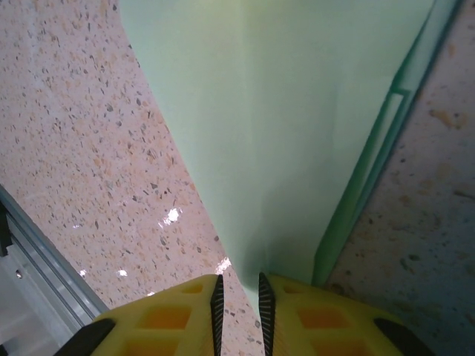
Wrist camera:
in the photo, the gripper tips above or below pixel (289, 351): above
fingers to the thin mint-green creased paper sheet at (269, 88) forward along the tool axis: 8 millimetres
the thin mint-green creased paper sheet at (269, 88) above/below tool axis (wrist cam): up 61 millimetres
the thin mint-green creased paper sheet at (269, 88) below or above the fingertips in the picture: above
